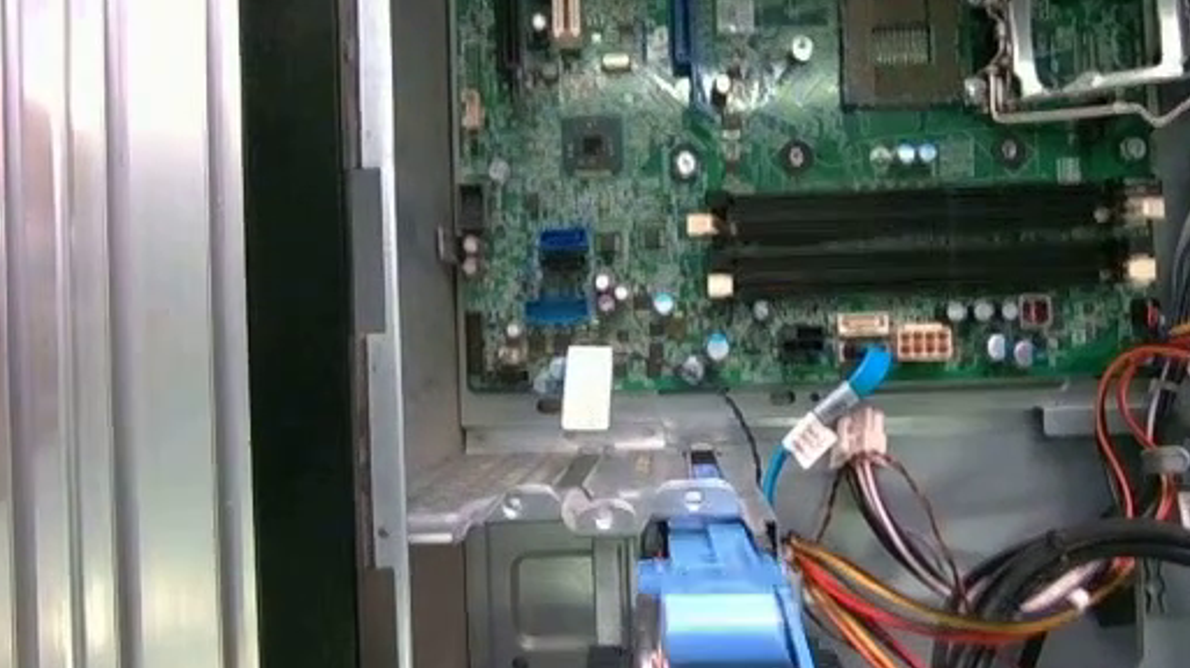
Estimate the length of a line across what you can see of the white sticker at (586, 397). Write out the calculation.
Physical span ≈ 2.5 cm
Endpoints: (584, 429), (590, 346)
Span in pixels = √((590 − 584)² + (429 − 346)²) = 83 px
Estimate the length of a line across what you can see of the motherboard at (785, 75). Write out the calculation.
Physical span ≈ 22.4 cm
Endpoints: (455, 75), (1112, 75)
Span in pixels = 1112 − 455 = 657 px
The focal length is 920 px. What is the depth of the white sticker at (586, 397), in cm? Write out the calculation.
Depth = focal length × physical span / span in pixels = 920 × 2.5 / 83 = 27.7 cm
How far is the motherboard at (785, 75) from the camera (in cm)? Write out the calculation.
Depth = focal length × physical span / span in pixels = 920 × 22.4 / 657 = 31.4 cm
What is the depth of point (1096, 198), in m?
0.314
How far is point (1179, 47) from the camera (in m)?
0.295
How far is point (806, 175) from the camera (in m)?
0.323
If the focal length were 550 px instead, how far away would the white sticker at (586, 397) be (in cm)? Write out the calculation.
Depth = focal length × physical span / span in pixels = 550 × 2.5 / 83 = 16.6 cm
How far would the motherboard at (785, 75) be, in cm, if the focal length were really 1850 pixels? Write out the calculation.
Depth = focal length × physical span / span in pixels = 1850 × 22.4 / 657 = 63.1 cm
